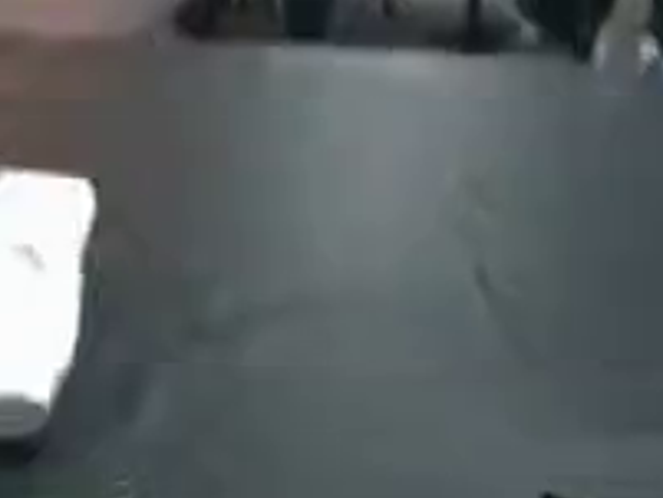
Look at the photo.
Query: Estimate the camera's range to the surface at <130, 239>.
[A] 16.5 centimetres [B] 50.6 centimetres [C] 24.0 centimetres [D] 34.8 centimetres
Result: B
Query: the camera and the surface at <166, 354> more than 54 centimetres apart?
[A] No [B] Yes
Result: A
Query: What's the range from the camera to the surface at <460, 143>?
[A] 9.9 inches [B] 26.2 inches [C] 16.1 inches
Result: B
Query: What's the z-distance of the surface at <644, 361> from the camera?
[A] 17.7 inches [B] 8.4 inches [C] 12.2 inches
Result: A
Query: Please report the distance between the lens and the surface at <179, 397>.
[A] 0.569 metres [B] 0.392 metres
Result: B
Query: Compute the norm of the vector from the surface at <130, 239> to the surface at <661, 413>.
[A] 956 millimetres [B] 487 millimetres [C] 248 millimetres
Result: C
